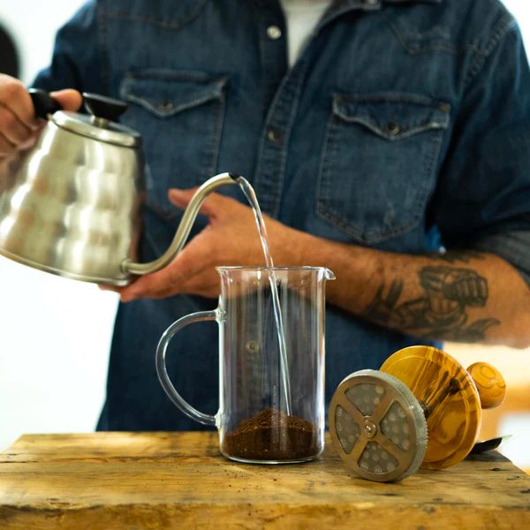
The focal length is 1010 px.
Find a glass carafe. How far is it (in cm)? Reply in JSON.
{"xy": [261, 366], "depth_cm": 82.1}
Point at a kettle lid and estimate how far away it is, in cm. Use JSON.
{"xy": [99, 121], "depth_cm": 96.0}
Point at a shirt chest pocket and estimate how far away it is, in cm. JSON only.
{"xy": [380, 162], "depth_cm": 118.1}
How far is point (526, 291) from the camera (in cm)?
115.9
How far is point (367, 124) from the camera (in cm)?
118.6
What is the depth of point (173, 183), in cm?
121.8
